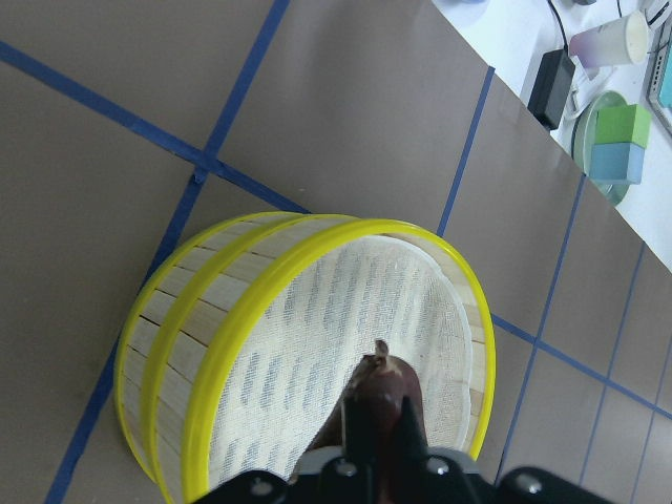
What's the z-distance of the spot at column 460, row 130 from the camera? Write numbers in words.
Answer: Forty-nine centimetres.
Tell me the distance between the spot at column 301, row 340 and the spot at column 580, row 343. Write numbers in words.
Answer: Fifty-four centimetres.
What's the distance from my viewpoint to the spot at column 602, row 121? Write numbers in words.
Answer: Seventy-nine centimetres.
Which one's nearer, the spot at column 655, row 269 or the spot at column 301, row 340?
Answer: The spot at column 301, row 340.
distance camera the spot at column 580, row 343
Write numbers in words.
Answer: Sixty-eight centimetres.
